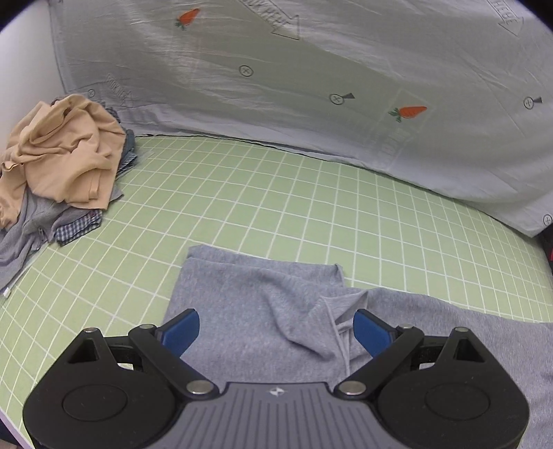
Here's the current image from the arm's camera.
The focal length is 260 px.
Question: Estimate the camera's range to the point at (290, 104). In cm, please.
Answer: Estimated at 45.9 centimetres.

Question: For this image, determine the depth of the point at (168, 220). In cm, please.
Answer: The depth is 36.7 centimetres.

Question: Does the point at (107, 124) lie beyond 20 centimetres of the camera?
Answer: yes

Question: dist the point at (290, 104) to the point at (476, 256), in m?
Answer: About 0.461 metres.

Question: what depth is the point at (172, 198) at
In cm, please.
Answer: Somewhere near 40.0 centimetres.

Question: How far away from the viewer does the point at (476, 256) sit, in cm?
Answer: The point at (476, 256) sits about 36.0 centimetres away.

